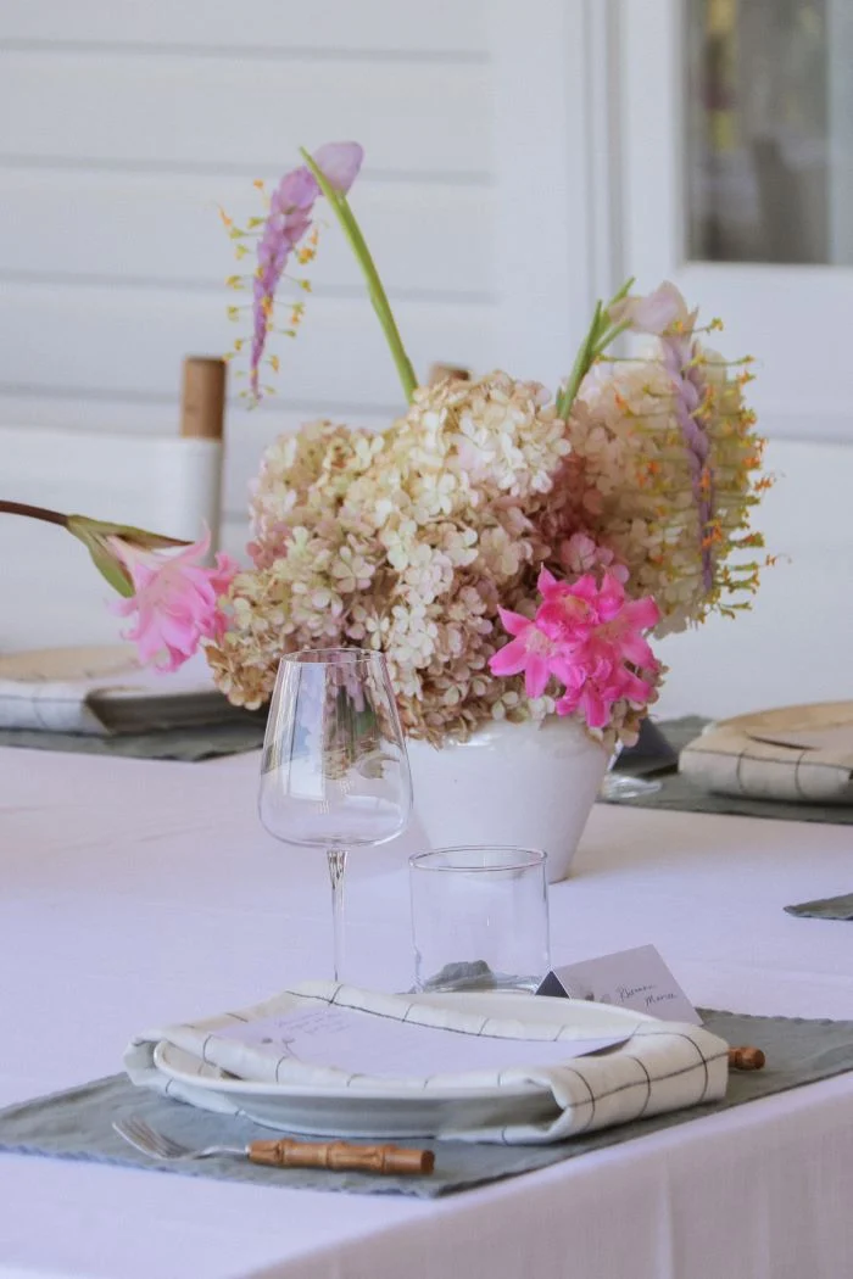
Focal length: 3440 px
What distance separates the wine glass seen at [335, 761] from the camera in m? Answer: 2.26
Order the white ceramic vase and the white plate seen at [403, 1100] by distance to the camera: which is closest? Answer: white plate
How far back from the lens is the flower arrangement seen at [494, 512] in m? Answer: 2.56
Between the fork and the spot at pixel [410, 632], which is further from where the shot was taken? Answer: spot at pixel [410, 632]
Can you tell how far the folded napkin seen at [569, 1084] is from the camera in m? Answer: 1.95
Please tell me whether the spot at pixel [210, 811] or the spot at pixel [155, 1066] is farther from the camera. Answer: spot at pixel [210, 811]
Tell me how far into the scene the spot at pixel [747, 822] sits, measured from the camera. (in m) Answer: 2.88
